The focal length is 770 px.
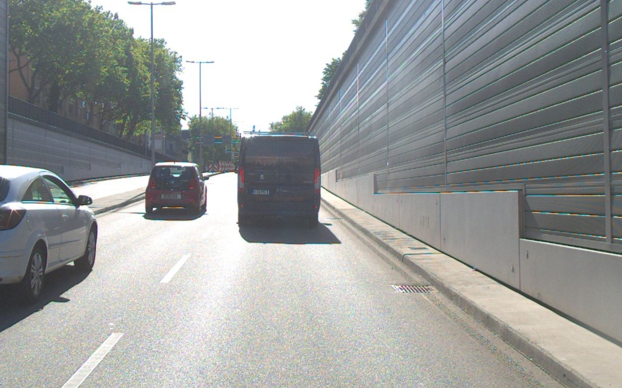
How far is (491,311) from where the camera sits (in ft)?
25.8

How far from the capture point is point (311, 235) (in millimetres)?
16807

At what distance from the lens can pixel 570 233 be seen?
7423 mm

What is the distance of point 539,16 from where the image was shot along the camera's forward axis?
8.13 meters

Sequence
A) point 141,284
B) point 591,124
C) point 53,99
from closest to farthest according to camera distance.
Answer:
point 591,124 → point 141,284 → point 53,99

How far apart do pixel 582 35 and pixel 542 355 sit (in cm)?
279

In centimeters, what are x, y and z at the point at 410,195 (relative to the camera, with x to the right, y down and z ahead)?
(197, 2, 1539)

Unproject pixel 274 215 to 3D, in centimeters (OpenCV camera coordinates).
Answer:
(-86, 49, 1807)

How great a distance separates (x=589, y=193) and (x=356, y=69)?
18.6 metres

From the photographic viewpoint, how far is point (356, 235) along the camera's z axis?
17.0m

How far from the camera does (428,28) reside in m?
13.8

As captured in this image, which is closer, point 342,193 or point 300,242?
point 300,242

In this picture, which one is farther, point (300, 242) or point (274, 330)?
point (300, 242)

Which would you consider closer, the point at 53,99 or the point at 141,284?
the point at 141,284

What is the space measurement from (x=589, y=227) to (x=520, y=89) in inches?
91.1

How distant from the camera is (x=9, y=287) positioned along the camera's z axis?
7.43 metres

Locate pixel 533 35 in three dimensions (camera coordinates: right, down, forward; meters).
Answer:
(2.40, -1.63, 8.34)

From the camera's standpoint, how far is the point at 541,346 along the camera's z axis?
252 inches

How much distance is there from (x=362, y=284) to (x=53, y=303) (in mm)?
3932

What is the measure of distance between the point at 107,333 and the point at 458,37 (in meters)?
7.07

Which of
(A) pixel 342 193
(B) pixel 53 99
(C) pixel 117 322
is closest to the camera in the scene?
(C) pixel 117 322

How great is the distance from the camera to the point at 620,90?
248 inches

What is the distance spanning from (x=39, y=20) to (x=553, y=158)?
55001mm
